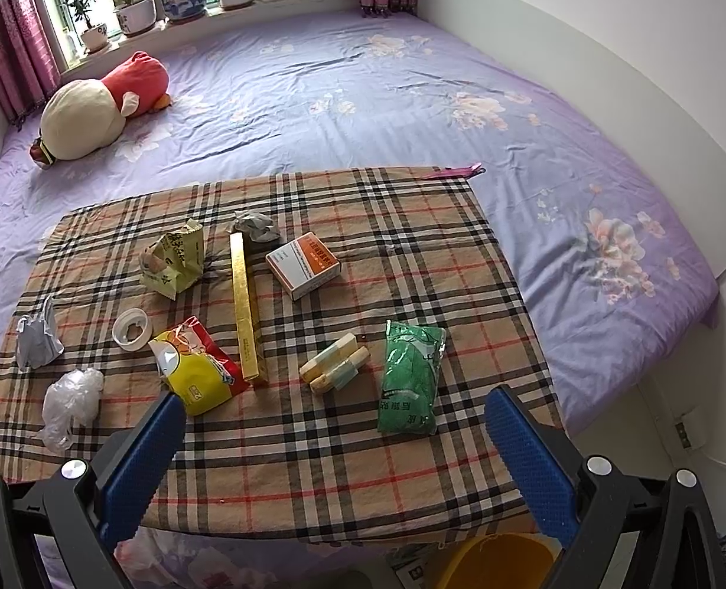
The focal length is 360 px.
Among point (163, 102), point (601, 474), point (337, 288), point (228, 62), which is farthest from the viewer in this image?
point (228, 62)

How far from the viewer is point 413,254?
346mm

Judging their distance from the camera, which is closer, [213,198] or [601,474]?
[601,474]

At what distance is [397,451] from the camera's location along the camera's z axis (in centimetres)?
23.9

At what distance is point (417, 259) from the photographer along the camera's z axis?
34.3 centimetres

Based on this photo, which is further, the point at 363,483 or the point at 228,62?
the point at 228,62

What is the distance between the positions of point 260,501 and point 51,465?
0.657ft

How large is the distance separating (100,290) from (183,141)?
0.745 metres

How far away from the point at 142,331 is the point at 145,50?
5.486 feet

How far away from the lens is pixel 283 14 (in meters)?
1.348

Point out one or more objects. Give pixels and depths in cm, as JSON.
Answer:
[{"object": "matt woven plaid cloth", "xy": [398, 278], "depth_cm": 32.9}]

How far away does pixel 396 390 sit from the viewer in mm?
259

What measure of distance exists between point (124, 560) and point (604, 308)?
3.081 feet

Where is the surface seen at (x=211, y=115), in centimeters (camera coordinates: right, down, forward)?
(-45.4, -55.0, 94.5)

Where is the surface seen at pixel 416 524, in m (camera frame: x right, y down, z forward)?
(0.039, 0.154, 0.207)

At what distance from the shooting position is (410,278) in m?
0.329

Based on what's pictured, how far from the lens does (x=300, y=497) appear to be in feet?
0.712

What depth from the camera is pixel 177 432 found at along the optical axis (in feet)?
0.324
